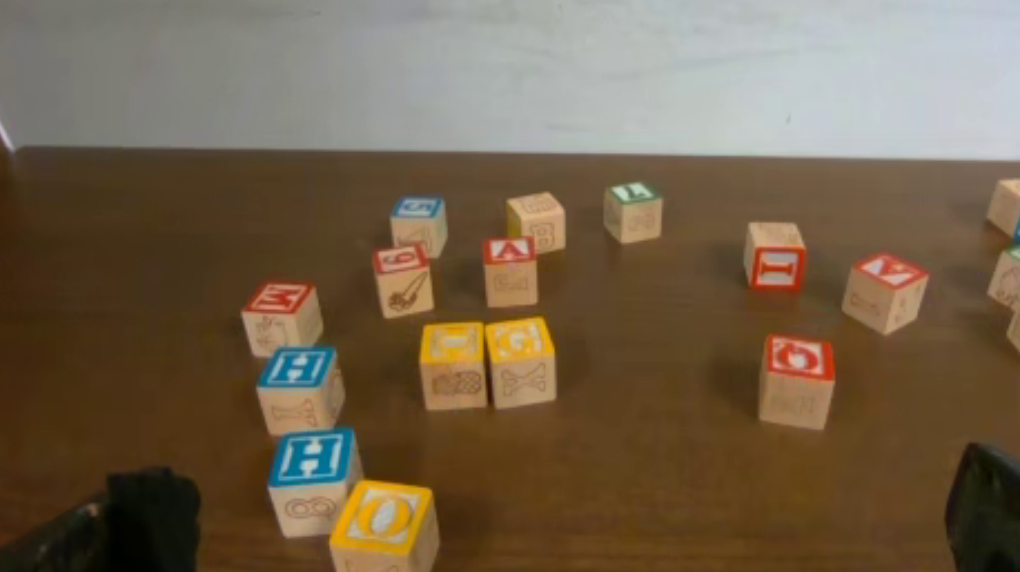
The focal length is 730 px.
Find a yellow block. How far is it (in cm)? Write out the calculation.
Location: (384, 513)
Endpoints: (377, 550), (385, 484)
Apparent span = √((385 − 377)² + (550 − 484)²) = 66 px
Physical span ≈ 2.5 cm
Depth = focal length × physical span / apparent span = 730 × 2.5 / 66 = 27.7 cm
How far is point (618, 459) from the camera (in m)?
0.329
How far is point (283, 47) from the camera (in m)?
0.628
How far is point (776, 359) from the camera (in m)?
0.341
